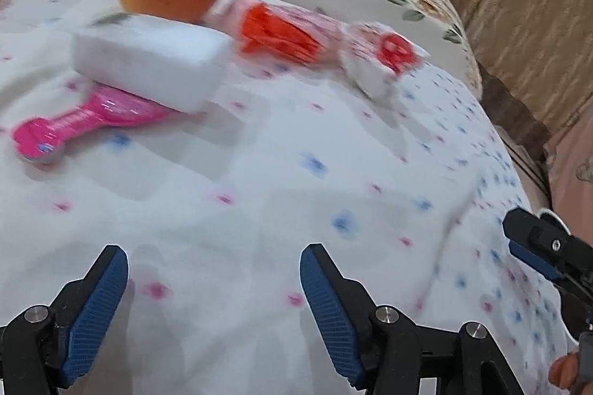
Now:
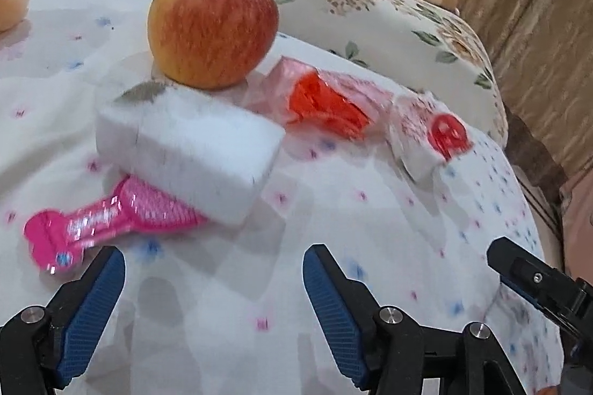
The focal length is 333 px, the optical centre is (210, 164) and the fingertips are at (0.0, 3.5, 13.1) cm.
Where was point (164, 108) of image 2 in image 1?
[128, 26]
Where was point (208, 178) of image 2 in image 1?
[165, 70]
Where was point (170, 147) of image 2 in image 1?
[132, 49]
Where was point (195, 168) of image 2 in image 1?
[154, 62]
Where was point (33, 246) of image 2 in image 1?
[20, 145]
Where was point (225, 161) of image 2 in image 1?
[179, 52]
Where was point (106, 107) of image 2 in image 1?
[79, 29]
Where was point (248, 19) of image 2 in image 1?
out of view
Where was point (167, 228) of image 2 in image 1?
[135, 122]
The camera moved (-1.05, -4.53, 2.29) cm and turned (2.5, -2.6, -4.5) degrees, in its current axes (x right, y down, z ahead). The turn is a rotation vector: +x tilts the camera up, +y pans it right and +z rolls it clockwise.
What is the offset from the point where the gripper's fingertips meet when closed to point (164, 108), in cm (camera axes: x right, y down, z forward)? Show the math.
Same point in image 1: (128, 26)
Lens distortion: too large to triangulate
Depth by eye ≈ 14.7 cm
Right of the camera = (x - centre x) × depth / focal length = (164 - 210) × 14.7 / 333 = -2.0 cm
Down from the camera = (y - centre y) × depth / focal length = (108 - 164) × 14.7 / 333 = -2.5 cm
Offset = (right, down, depth) - fingertips = (-2.0, -2.5, 14.7) - (0.0, 3.5, 13.1) = (-2.0, -6.0, 1.6) cm
Would the fingertips close on that exact spot? no
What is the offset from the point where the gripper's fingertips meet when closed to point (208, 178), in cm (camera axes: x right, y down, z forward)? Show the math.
Same point in image 1: (165, 70)
Lens distortion: small
Without the rotation = (165, 70) rotated by (-2.5, 2.6, 4.5) degrees = (188, 83)
Shift in y = 83 - 178 = -95 px
Pixels from centre = 83 - 164 = -81 px
Depth = (focal length × move down - pixels from centre × move ahead) / shift = (333 × (-4.53) - (-81) × 2.29) / (-95) = (-1508.49 - (-185.49)) / (-95) = -1323 / (-95) = 13.9 cm
Right of the camera = (x - centre x) × depth / focal length = (208 - 210) × 13.9 / 333 = -0.1 cm
Down from the camera = (y - centre y) × depth / focal length = (178 - 164) × 13.9 / 333 = 0.6 cm
Offset = (right, down, depth) - fingertips = (-0.1, 0.6, 13.9) - (0.0, 3.5, 13.1) = (-0.1, -2.9, 0.8) cm
Would the fingertips close on that exact spot? no
